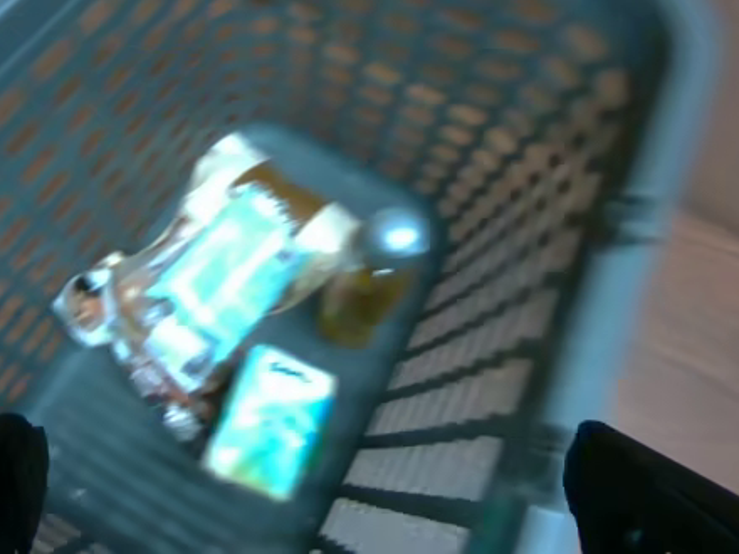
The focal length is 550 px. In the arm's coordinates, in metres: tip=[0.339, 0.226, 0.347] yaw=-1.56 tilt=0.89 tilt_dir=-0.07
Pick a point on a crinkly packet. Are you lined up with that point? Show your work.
Crinkly packet: pixel (199, 277)
Where the gripper would land, going straight down: (255, 484)
Gap right in the image ≈ -0.043 m
Gap up in the image ≈ 0.136 m
Image right, in the arm's axes = (cos(yaw), sin(yaw)) = (cos(-1.56), sin(-1.56)) = (0.011, -1.000)
Image up, in the arm's axes = (-sin(yaw), cos(yaw)) = (1.000, 0.011)
Move = gap right × image right + gap up × image up = -0.043 × (0.011, -1.000) + 0.136 × (1.000, 0.011) = (0.136, 0.044) m
New position = tip + move = (0.339, 0.226) + (0.136, 0.044) = (0.475, 0.270) m
Distance to move = √(0.136² + 0.044²) = 0.143 m
Lined up (within 0.02 m)? 0.143 ≥ 0.02, so no
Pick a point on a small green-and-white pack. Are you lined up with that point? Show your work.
Small green-and-white pack: pixel (271, 420)
Where the gripper would land, going straight down: (255, 484)
Gap right in the image ≈ 0.008 m
Gap up in the image ≈ 0.033 m
Image right, in the arm's axes = (cos(yaw), sin(yaw)) = (cos(-1.56), sin(-1.56)) = (0.011, -1.000)
Image up, in the arm's axes = (-sin(yaw), cos(yaw)) = (1.000, 0.011)
Move = gap right × image right + gap up × image up = 0.008 × (0.011, -1.000) + 0.033 × (1.000, 0.011) = (0.033, -0.008) m
New position = tip + move = (0.339, 0.226) + (0.033, -0.008) = (0.372, 0.218) m
Distance to move = √(0.033² + (-0.008)²) = 0.034 m
Lined up (within 0.02 m)? 0.034 ≥ 0.02, so no
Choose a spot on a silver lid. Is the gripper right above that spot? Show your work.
Silver lid: pixel (383, 252)
Where the gripper would land, going straight down: (255, 484)
Gap right in the image ≈ 0.065 m
Gap up in the image ≈ 0.117 m
Image right, in the arm's axes = (cos(yaw), sin(yaw)) = (cos(-1.56), sin(-1.56)) = (0.011, -1.000)
Image up, in the arm's axes = (-sin(yaw), cos(yaw)) = (1.000, 0.011)
Move = gap right × image right + gap up × image up = 0.065 × (0.011, -1.000) + 0.117 × (1.000, 0.011) = (0.118, -0.064) m
New position = tip + move = (0.339, 0.226) + (0.118, -0.064) = (0.457, 0.162) m
Distance to move = √(0.118² + (-0.064)²) = 0.134 m
Lined up (within 0.02 m)? 0.134 ≥ 0.02, so no
